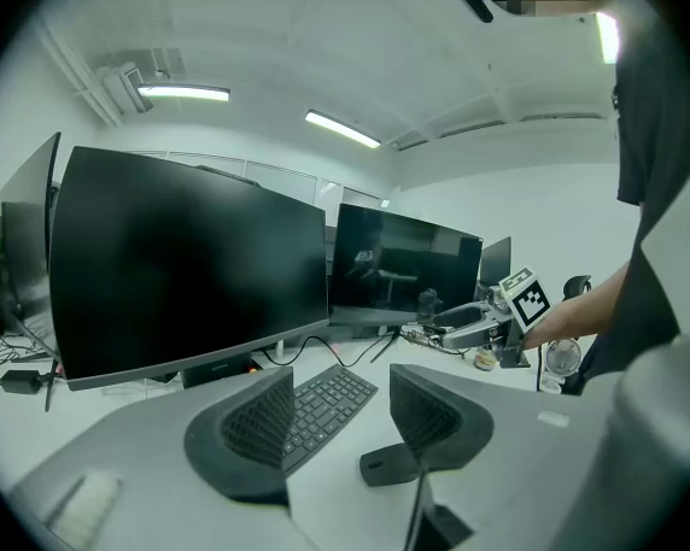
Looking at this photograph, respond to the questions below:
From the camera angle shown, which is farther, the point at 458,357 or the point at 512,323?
the point at 458,357

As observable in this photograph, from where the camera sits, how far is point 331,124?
2.074m

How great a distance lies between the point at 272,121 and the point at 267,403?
363.7 cm

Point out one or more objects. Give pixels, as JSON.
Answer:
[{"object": "mouse", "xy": [381, 465]}]

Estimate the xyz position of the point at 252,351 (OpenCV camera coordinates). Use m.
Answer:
(-0.275, 0.227, 0.484)

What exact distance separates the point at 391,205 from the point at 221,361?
3966 millimetres

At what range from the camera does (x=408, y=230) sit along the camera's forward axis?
558 mm

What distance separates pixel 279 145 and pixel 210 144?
42.33 inches

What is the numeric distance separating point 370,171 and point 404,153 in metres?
1.001

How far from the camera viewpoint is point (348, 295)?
54.1 cm

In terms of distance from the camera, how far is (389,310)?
23.11 inches

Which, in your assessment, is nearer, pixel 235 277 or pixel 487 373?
pixel 235 277

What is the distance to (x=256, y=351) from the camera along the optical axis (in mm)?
490

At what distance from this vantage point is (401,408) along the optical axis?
96mm

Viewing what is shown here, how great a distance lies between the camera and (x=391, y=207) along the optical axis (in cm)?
369.3

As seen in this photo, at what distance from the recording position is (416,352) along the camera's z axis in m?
0.606

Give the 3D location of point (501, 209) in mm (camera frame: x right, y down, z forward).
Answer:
(2240, -960, 2052)

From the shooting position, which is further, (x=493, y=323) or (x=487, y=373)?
(x=487, y=373)
